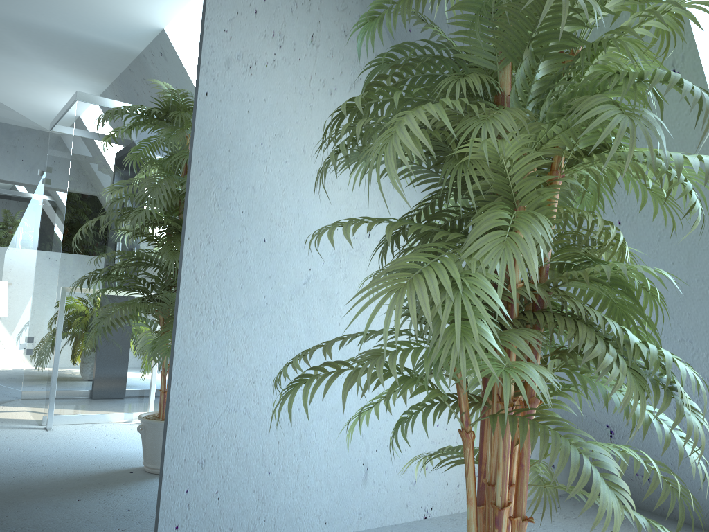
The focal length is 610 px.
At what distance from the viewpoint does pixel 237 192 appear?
2.12 m

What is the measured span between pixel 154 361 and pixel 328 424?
2.34 feet

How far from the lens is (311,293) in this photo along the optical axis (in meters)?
2.28

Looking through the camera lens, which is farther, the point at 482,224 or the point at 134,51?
the point at 134,51

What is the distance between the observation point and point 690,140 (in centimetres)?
185

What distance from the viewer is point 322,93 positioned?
2322 millimetres

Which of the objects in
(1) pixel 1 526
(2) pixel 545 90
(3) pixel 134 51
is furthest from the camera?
(3) pixel 134 51

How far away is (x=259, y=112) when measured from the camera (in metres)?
2.17

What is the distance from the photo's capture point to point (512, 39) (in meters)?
1.26

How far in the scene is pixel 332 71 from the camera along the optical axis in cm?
235

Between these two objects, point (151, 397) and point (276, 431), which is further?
point (276, 431)

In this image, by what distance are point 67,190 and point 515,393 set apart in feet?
4.56

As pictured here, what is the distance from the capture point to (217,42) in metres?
2.08

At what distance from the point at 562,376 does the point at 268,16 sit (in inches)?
78.9

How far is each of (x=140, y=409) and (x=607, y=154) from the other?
60.5 inches

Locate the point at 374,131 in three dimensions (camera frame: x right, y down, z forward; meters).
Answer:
(0.04, -0.29, 1.33)

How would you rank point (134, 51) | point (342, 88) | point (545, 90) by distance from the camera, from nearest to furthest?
point (545, 90) < point (134, 51) < point (342, 88)

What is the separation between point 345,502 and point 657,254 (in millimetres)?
1462

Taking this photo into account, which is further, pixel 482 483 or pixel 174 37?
pixel 174 37

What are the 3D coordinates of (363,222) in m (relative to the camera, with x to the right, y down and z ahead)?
(0.02, -0.08, 1.18)

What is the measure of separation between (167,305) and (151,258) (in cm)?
16

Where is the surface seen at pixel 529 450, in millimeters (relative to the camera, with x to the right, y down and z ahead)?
(370, 390, 1299)

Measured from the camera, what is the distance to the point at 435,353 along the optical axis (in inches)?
37.7
